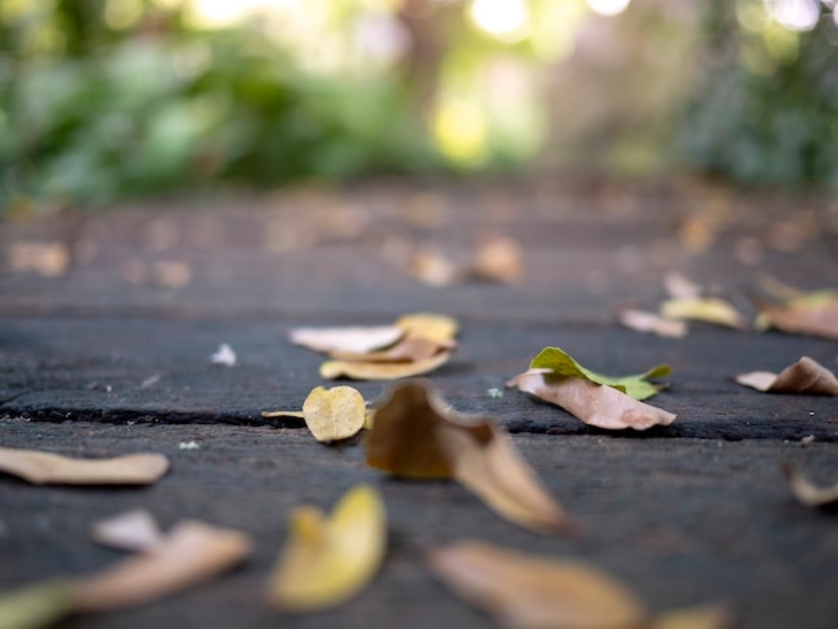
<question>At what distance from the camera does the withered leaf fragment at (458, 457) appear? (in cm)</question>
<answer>30.4 cm</answer>
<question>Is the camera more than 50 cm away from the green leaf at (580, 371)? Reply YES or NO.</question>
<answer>NO</answer>
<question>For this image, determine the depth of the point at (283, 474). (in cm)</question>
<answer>31.6 cm</answer>
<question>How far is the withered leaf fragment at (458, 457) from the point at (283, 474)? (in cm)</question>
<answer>4.6 cm</answer>
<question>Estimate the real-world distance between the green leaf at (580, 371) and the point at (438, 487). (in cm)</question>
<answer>7.3 cm</answer>
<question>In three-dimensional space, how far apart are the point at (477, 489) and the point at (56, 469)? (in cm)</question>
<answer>10.6 cm</answer>
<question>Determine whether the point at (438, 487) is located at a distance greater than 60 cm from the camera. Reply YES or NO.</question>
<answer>NO</answer>
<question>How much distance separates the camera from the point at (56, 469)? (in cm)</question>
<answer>31.3 cm</answer>
